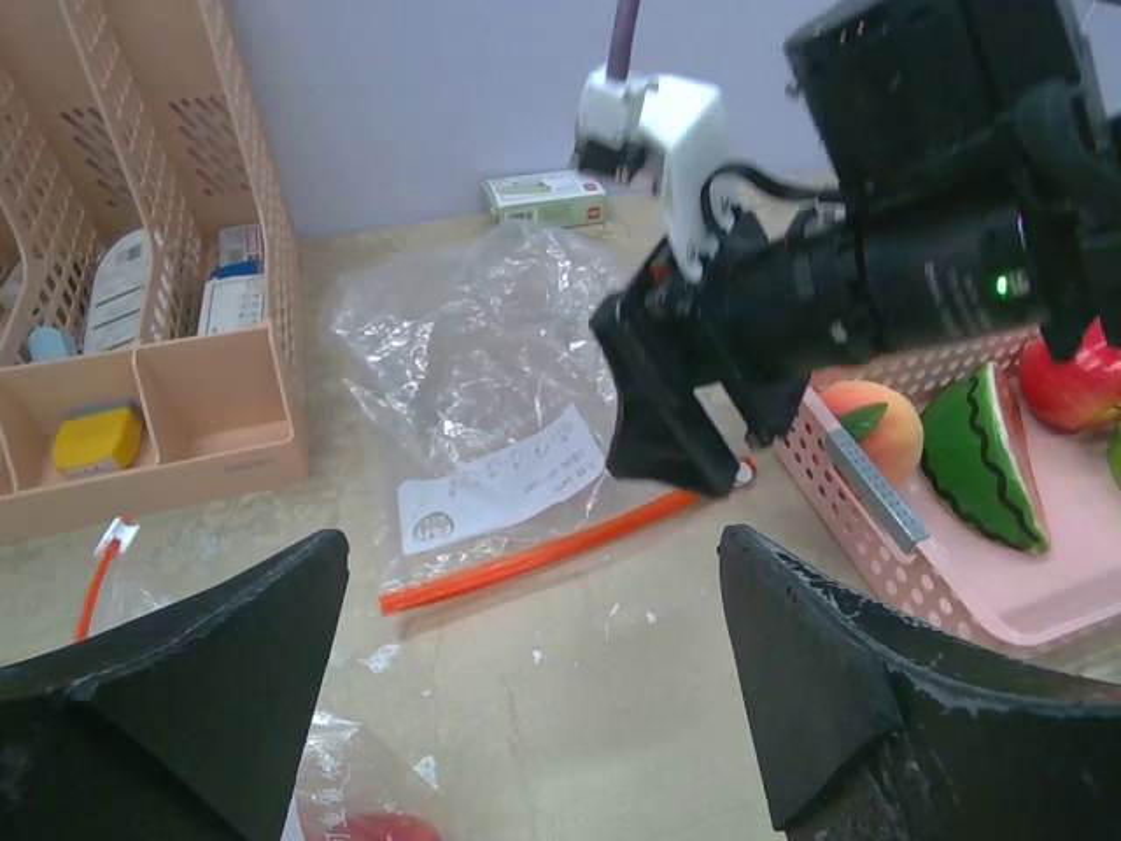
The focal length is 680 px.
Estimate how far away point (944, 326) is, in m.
0.228
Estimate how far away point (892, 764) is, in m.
0.073
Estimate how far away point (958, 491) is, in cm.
44.5
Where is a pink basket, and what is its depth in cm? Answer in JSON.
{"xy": [1013, 603], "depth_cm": 41.3}
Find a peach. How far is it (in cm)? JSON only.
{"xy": [894, 445], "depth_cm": 41.2}
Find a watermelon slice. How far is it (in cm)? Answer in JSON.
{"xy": [974, 465], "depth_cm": 43.7}
